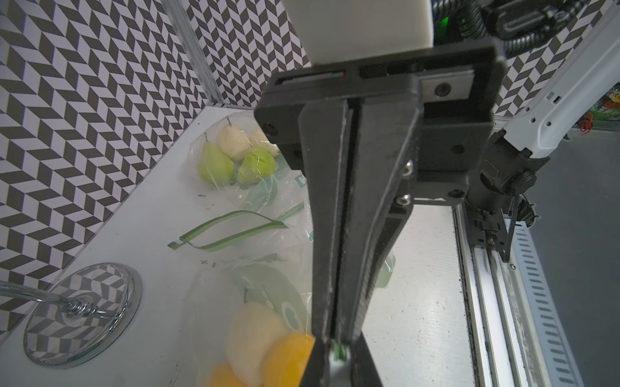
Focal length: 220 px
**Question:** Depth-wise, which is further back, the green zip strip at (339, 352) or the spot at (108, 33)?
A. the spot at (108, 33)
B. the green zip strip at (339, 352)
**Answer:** A

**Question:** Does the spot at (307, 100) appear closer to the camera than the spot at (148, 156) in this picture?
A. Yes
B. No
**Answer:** A

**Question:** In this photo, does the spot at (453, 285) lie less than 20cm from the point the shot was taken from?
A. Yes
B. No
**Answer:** B

